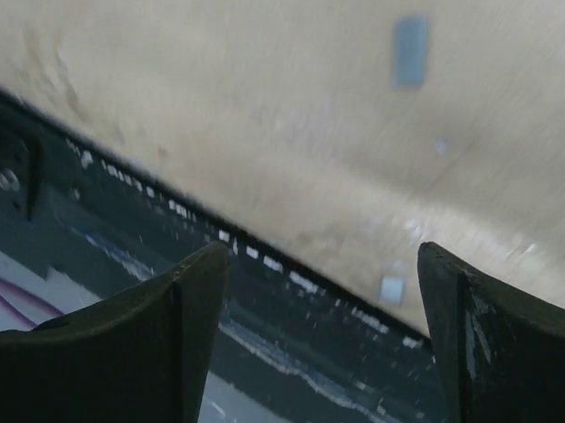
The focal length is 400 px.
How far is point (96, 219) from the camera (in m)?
0.277
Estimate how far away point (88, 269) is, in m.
0.296
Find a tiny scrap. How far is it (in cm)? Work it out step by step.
Position in the image: (409, 61)
Edges: (409, 86), (411, 14)
Span in pixels = √((411 − 409)² + (86 − 14)²) = 72 px
Actual span ≈ 3.0 cm
Distance from the camera = focal length × actual span / span in pixels = 400 × 3.0 / 72 = 16.7 cm
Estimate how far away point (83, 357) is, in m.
0.062
